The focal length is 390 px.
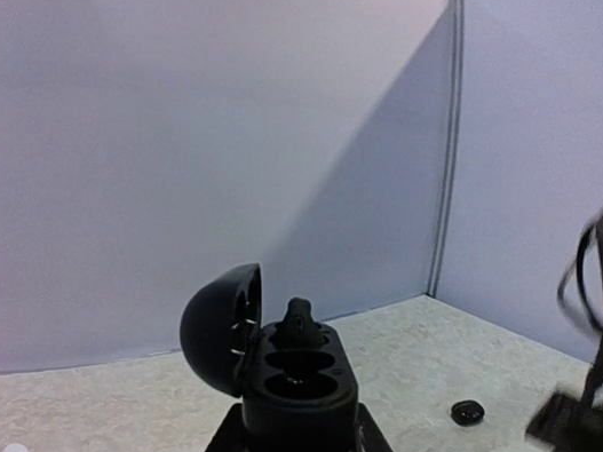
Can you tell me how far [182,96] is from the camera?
24.68 inches

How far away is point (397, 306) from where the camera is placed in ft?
3.311

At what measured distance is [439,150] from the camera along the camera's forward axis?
1.046m

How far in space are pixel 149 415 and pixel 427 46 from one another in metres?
1.050

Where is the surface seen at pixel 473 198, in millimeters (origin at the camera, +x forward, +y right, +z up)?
(1023, 483, 76)

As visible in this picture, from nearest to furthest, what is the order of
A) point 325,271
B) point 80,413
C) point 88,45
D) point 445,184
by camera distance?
point 80,413
point 88,45
point 325,271
point 445,184

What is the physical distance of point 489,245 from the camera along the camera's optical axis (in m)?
0.984

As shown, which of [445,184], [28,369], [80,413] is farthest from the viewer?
[445,184]

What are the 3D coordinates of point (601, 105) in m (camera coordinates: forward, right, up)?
(0.684, 0.691, 0.272)

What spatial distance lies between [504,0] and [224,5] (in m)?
0.769

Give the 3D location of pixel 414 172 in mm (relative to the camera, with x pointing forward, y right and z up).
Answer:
(999, 301, 142)

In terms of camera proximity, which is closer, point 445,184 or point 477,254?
point 477,254

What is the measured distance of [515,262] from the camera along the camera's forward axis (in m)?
0.914

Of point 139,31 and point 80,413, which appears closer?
point 80,413

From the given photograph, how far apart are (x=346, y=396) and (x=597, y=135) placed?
0.955 m

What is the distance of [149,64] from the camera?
58.1 centimetres

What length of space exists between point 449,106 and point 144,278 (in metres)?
0.914

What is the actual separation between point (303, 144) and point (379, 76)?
272 millimetres

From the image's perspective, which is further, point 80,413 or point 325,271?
point 325,271

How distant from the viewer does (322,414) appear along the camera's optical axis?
0.213 ft

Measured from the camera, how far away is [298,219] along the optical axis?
32.15 inches

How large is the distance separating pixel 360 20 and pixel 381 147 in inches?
12.11

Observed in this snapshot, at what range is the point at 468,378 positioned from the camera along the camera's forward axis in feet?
2.178
